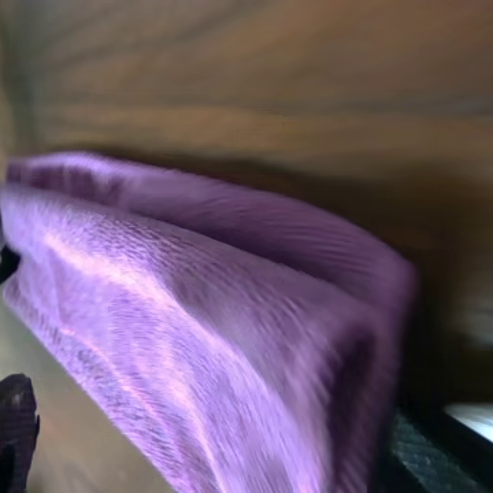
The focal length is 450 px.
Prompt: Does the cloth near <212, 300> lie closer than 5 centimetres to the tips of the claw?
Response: Yes.

